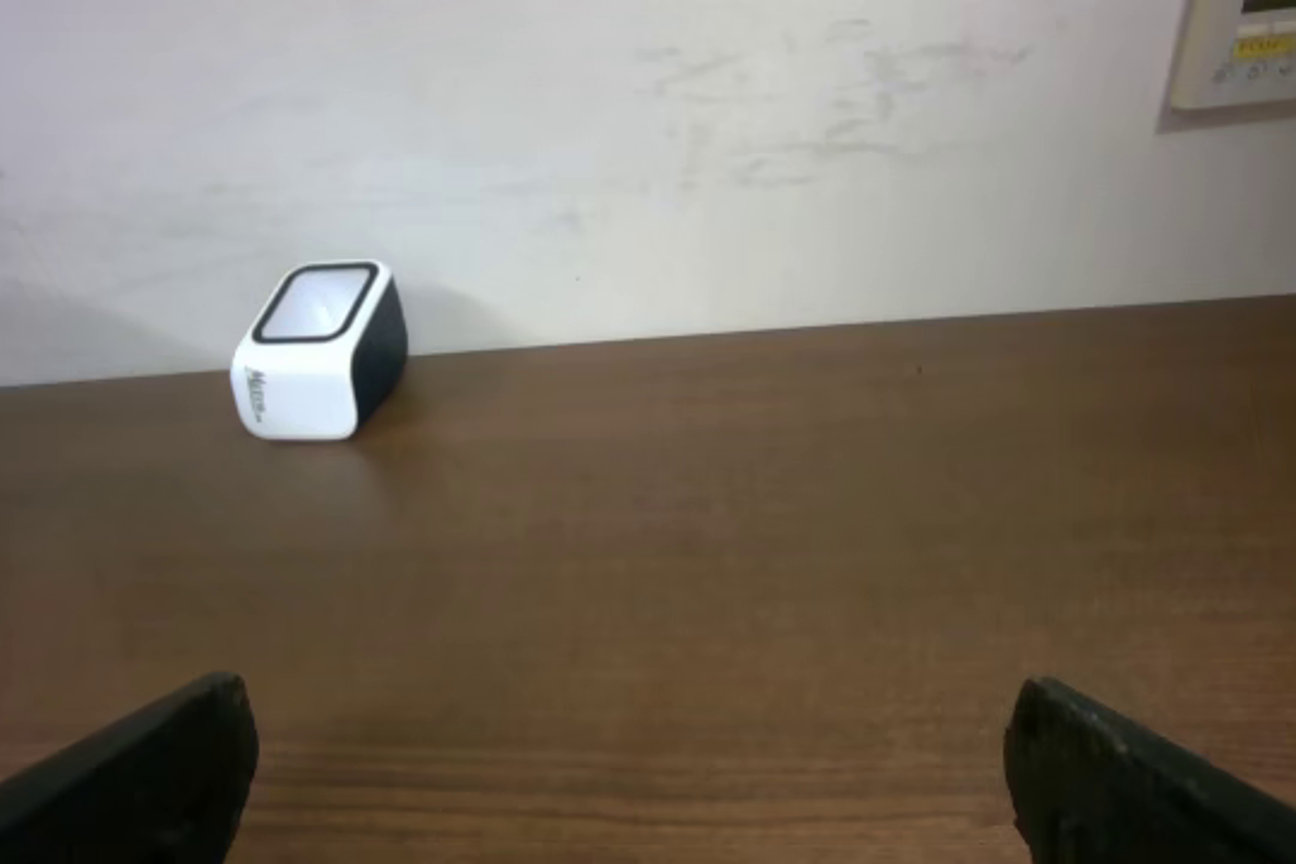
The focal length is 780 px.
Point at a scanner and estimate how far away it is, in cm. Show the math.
Pixel: (318, 354)
Opposite edges: (236, 350), (406, 350)
Size in the image = 406 - 236 = 170 px
Real size ≈ 11.7 cm
Distance = focal length × real size / size in the image = 780 × 11.7 / 170 = 53.7 cm
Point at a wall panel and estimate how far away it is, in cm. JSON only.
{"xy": [1282, 51], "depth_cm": 50.5}
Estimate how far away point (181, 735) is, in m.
0.080
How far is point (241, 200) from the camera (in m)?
0.596
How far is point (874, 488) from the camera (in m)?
0.420
